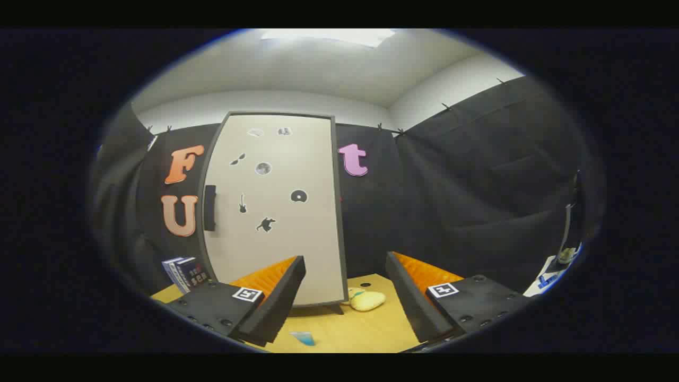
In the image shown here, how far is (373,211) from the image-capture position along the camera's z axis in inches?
43.22

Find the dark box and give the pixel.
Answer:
(185, 272)

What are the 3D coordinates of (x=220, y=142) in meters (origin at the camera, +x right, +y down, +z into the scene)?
(-0.366, -0.190, 0.399)

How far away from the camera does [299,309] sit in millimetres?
501

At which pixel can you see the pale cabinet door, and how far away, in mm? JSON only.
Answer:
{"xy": [275, 207], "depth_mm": 425}

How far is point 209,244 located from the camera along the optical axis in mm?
338

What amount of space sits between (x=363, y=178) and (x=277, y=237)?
0.81m

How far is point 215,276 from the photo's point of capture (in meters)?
0.33

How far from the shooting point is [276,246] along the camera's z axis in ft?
1.33

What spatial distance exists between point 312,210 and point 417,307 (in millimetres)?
411

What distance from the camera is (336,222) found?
1.552 ft

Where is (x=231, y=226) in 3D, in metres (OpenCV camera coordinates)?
(-0.284, 0.082, 0.371)

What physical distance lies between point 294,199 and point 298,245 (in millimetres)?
140

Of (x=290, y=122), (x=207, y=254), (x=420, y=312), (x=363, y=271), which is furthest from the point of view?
(x=363, y=271)

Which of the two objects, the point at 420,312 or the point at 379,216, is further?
the point at 379,216

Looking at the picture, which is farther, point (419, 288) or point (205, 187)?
point (205, 187)

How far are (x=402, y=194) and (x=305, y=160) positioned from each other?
89.0cm

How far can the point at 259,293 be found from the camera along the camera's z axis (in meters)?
0.07

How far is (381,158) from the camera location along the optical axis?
1.19 meters
